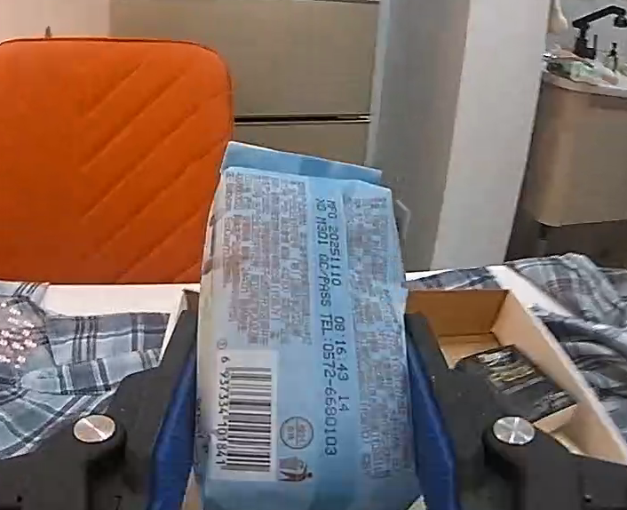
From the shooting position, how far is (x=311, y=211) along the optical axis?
0.11m

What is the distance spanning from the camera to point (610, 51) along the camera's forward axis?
66.55 inches

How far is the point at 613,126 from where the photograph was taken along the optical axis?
52.55 inches

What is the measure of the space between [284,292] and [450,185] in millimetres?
1260

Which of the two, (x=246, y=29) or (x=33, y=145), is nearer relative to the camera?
(x=33, y=145)

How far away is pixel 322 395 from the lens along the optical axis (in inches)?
3.82

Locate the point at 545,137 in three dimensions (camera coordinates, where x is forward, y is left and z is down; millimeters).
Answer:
(1379, -641, -308)

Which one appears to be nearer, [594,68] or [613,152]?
[594,68]

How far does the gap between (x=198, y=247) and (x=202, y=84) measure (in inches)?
7.02

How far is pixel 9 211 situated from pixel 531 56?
3.849ft

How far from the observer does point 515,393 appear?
0.929 ft

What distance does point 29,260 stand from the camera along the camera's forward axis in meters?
0.61

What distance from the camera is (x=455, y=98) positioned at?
1.22m

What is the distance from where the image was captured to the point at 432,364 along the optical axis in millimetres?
102

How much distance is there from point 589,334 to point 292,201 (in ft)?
1.11

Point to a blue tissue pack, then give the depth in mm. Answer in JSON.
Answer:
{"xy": [305, 357], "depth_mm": 99}

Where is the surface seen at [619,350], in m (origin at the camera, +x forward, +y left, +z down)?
(0.347, -0.220, 0.075)

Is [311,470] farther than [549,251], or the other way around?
[549,251]
